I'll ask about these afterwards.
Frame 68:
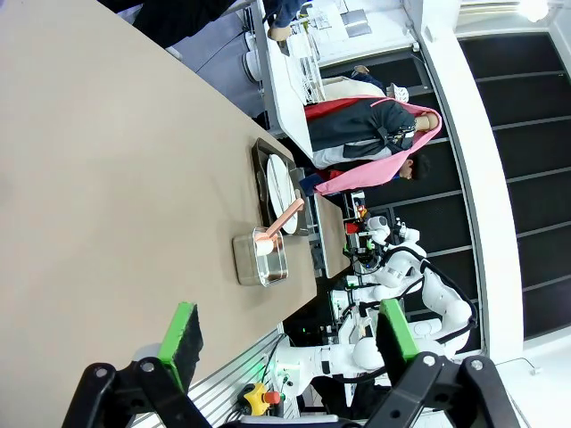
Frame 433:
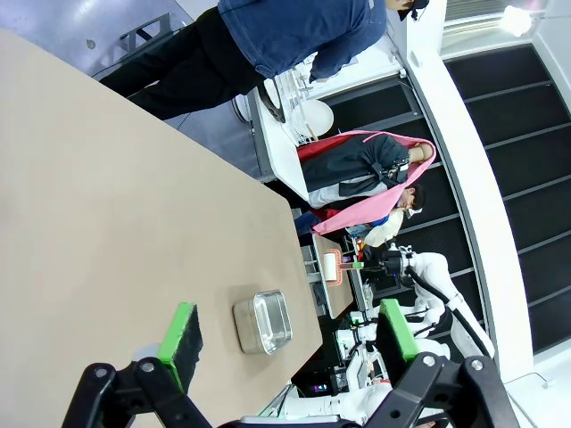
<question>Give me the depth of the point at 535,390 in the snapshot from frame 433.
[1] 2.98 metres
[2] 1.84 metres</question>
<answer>1</answer>
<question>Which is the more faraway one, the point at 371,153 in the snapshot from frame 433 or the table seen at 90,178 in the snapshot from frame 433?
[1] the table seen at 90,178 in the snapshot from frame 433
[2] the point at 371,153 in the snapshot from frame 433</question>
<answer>2</answer>
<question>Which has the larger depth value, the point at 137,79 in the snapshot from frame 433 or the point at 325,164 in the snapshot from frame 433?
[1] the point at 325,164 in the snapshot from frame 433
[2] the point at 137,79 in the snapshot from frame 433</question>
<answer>1</answer>
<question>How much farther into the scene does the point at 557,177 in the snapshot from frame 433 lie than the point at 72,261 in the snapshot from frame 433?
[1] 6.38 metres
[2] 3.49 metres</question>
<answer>2</answer>
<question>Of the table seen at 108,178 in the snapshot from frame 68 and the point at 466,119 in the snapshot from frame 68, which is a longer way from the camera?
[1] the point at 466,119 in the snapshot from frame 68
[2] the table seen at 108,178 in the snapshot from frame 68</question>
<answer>1</answer>
